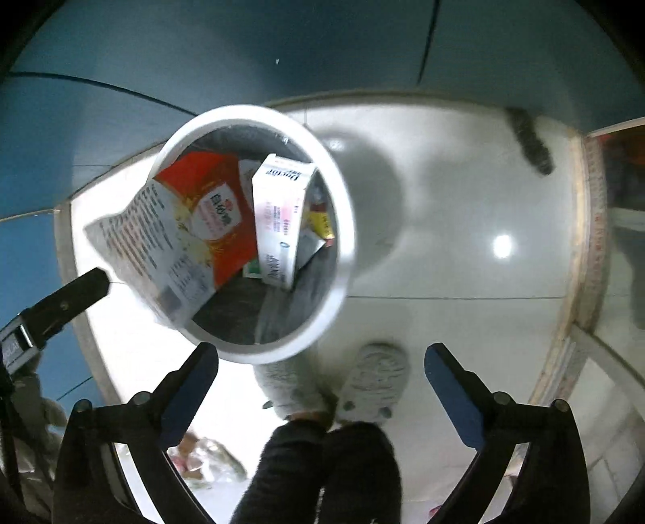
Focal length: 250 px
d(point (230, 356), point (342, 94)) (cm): 41
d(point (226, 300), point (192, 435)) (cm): 76
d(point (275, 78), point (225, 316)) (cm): 31
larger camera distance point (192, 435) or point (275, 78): point (192, 435)
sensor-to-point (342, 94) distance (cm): 33
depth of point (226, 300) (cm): 31
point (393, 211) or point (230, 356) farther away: point (393, 211)
